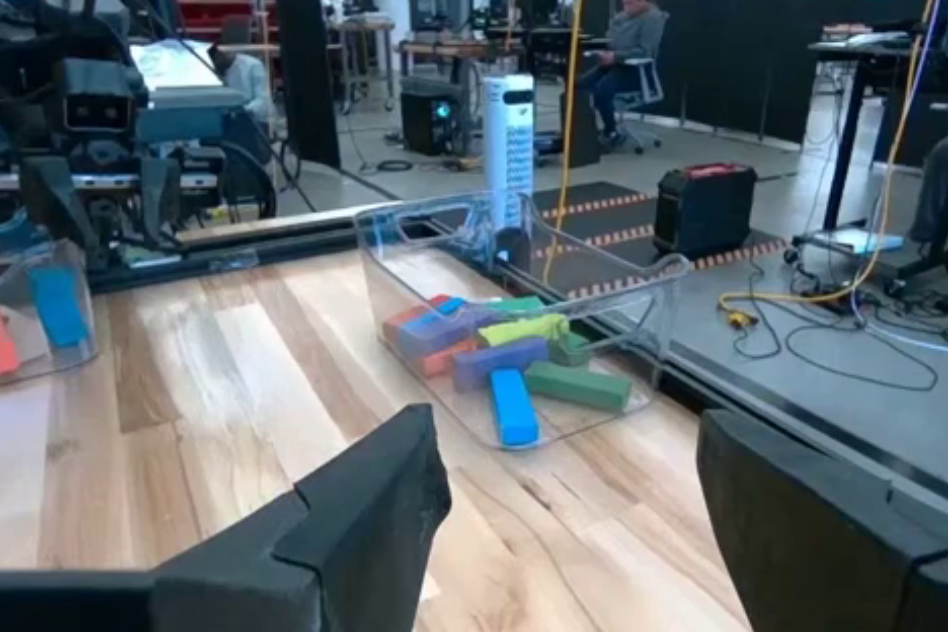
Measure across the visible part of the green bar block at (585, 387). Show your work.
Actual size ≈ 7.8 cm
Endpoints: (525, 375), (628, 397)
Size in pixels = √((628 − 525)² + (397 − 375)²) = 105 px
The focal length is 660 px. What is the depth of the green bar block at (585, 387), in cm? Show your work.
Depth = focal length × actual size / size in pixels = 660 × 7.8 / 105 = 49.0 cm
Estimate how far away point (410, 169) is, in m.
4.97
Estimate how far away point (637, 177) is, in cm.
493.0
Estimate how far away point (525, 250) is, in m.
0.70
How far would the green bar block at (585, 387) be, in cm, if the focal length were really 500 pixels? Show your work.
Depth = focal length × actual size / size in pixels = 500 × 7.8 / 105 = 37.1 cm
